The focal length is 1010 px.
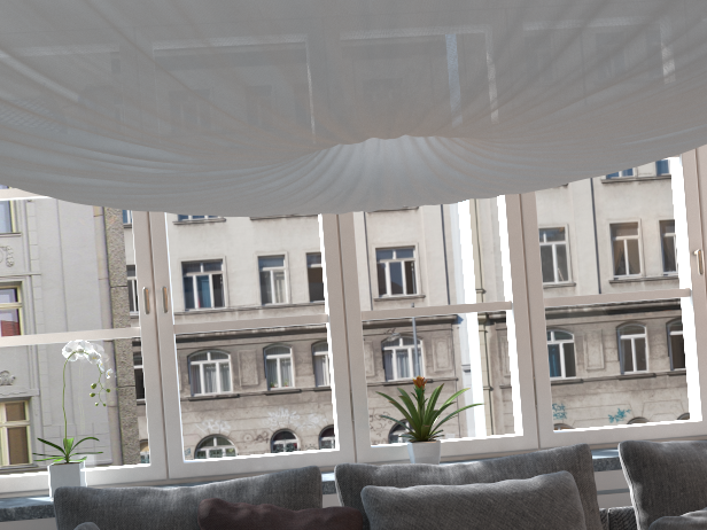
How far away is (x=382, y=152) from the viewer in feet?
4.96

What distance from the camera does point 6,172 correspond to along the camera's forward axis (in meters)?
1.35

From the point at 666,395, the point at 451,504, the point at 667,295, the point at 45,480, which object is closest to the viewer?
the point at 451,504

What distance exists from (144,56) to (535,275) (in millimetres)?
3028

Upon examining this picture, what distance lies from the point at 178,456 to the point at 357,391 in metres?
0.69

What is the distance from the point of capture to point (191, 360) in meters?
59.5

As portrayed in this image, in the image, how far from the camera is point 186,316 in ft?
196

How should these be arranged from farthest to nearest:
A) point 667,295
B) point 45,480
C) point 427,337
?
point 427,337 > point 667,295 > point 45,480

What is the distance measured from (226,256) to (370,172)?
193 feet

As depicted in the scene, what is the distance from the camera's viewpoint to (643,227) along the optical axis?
171 ft

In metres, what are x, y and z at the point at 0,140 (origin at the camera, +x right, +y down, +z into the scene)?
(-0.42, -0.15, 1.21)

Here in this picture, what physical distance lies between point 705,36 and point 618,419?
5261 centimetres

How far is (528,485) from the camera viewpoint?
9.91ft

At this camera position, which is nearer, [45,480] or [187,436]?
[45,480]

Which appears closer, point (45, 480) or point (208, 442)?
point (45, 480)

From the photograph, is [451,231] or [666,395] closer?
[666,395]

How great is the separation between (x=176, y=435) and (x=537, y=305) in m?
1.42

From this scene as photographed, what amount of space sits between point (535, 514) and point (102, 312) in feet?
192

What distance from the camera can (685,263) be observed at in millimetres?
18166

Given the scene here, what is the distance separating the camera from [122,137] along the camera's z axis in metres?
1.13

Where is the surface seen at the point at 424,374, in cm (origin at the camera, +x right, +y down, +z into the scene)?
(395, 616, 5694)

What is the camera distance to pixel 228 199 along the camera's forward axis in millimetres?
1507

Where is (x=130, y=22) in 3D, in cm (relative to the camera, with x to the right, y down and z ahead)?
(-20, -21, 90)
